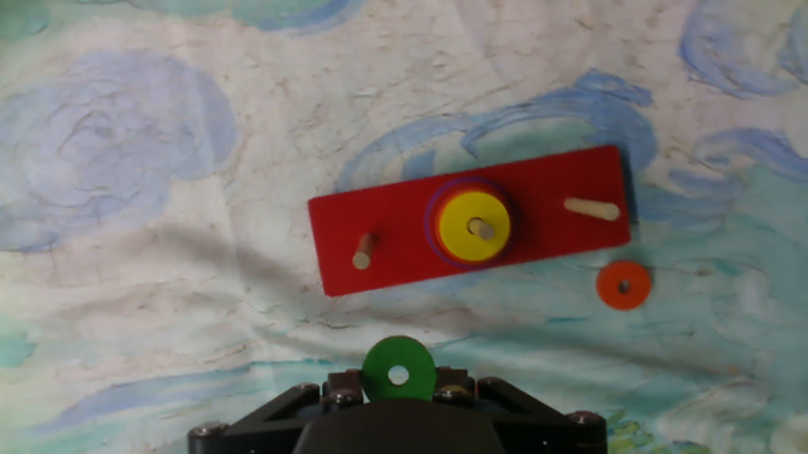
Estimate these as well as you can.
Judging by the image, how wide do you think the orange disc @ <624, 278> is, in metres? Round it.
0.03
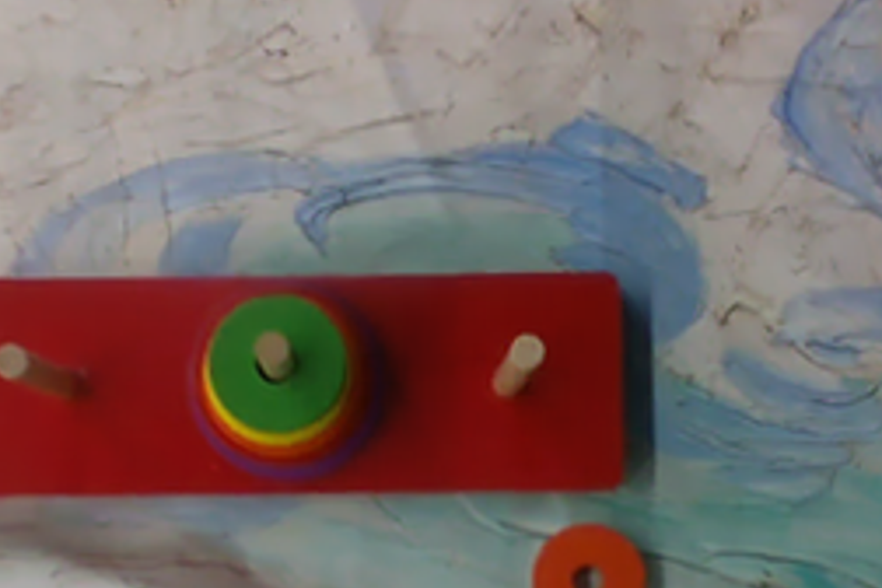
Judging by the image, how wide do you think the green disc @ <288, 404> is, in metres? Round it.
0.03
